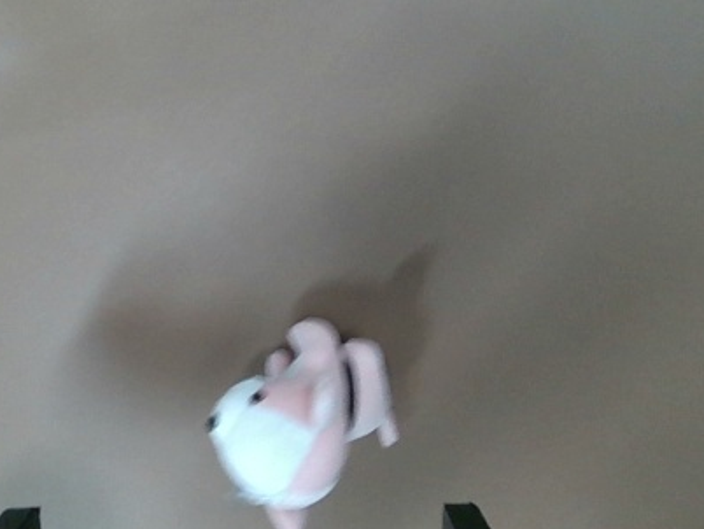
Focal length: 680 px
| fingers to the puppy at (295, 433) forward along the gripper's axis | 36.0 centimetres. |
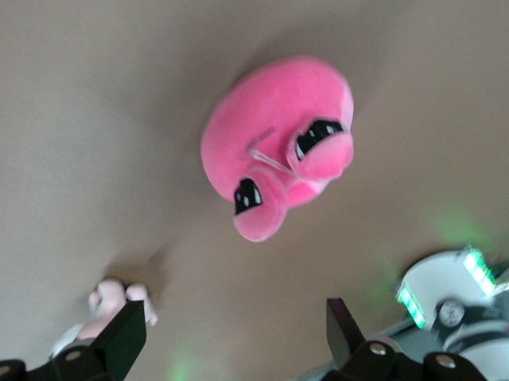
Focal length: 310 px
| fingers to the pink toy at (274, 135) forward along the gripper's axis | 13.1 centimetres. |
